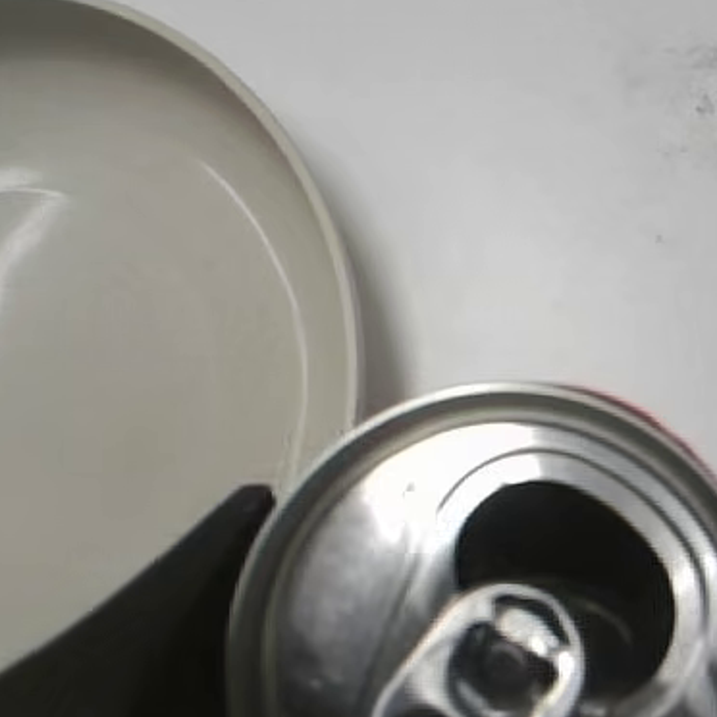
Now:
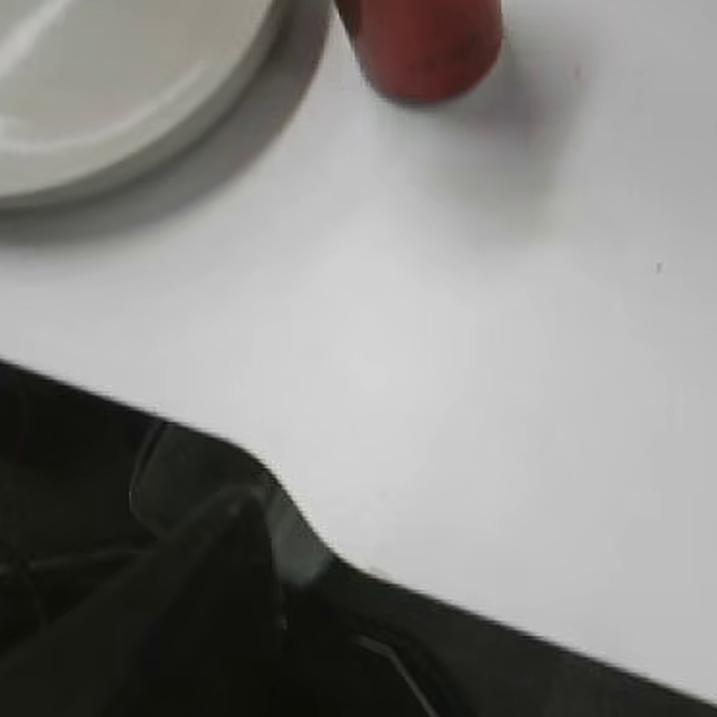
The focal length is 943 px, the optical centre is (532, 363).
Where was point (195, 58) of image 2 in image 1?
hidden
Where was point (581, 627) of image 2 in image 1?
out of view
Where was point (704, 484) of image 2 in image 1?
out of view
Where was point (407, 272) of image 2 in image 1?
out of view
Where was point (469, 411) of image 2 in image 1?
out of view
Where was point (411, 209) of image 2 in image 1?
out of view
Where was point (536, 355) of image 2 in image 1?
out of view
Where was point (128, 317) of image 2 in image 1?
out of view
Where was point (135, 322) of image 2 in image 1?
out of view
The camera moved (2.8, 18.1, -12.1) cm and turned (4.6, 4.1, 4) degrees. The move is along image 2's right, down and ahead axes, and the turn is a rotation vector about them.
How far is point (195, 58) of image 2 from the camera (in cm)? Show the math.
Match in image 1: hidden, so can't triangulate
Depth ≈ 32.8 cm
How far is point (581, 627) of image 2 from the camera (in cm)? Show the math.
Match in image 1: out of view, so can't triangulate
Depth ≈ 28.3 cm
